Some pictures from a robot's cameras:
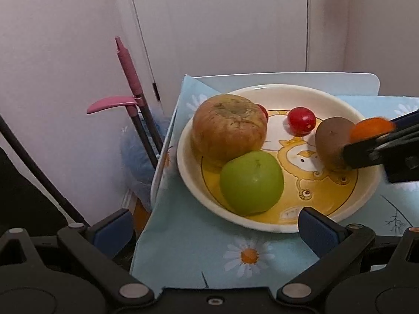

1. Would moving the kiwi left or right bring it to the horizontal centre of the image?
left
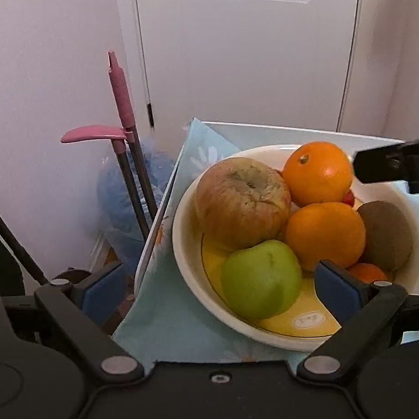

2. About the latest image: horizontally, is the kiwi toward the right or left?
right
